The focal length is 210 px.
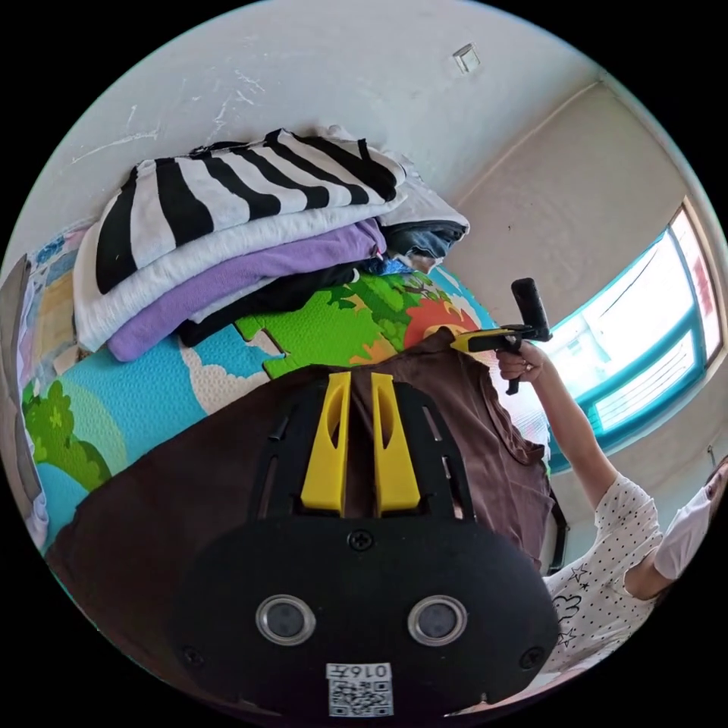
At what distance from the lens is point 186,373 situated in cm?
19.2

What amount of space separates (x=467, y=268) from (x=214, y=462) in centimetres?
218.5

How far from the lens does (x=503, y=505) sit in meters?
0.318

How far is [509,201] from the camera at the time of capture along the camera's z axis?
1224mm

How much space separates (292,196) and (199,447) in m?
0.306

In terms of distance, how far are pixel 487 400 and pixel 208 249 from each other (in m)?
0.599

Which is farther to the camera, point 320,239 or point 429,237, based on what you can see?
point 429,237

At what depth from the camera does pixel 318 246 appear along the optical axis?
281mm

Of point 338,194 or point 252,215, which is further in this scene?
point 338,194

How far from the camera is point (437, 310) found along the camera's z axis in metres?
0.599

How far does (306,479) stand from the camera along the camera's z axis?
6.6cm

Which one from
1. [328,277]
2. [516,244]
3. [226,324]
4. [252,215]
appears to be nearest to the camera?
[252,215]

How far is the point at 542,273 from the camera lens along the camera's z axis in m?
1.364

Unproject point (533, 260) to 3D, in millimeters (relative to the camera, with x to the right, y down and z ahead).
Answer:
(1454, -958, 1363)

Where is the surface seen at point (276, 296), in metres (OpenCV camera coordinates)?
(-0.126, -0.104, 0.272)

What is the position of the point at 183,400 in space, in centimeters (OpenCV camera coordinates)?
(-19.8, 3.2, 17.8)

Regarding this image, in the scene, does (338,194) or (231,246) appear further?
(338,194)

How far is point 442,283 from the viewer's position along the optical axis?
75.8 centimetres

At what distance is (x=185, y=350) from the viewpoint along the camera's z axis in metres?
0.202

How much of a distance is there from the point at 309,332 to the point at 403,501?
293 millimetres

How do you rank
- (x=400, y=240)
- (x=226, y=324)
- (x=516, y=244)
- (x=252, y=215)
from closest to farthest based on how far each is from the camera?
(x=252, y=215) → (x=226, y=324) → (x=400, y=240) → (x=516, y=244)

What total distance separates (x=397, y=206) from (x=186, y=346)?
18.36 inches

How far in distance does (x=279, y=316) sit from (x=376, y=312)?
20.6cm
